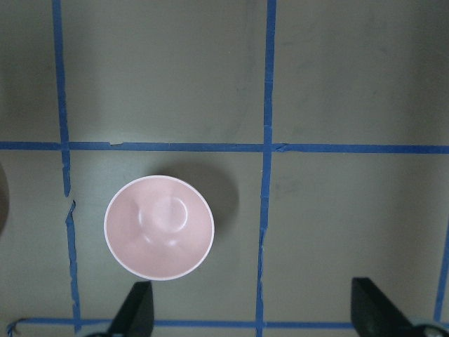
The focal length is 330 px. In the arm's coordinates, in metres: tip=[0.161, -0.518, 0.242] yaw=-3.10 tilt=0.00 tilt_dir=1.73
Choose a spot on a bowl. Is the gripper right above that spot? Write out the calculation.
Bowl: pixel (159, 229)
Spot straight below the gripper: (237, 194)
Error right in the picture ≈ -0.098 m
Error up in the picture ≈ -0.041 m
Picture right, in the arm's axes = (cos(yaw), sin(yaw)) = (cos(-3.10), sin(-3.10)) = (-0.999, -0.042)
Picture up, in the arm's axes = (-sin(yaw), cos(yaw)) = (0.042, -0.999)
Move = error right · picture right + error up · picture up = -0.098 · (-0.999, -0.042) + (-0.041) · (0.042, -0.999) = (0.096, 0.045) m
Target = tip + move = (0.161, -0.518) + (0.096, 0.045) = (0.257, -0.473) m
Distance to move = √(0.096² + 0.045²) = 0.106 m
Lined up (within 0.02 m)? 0.106 ≥ 0.02, so no
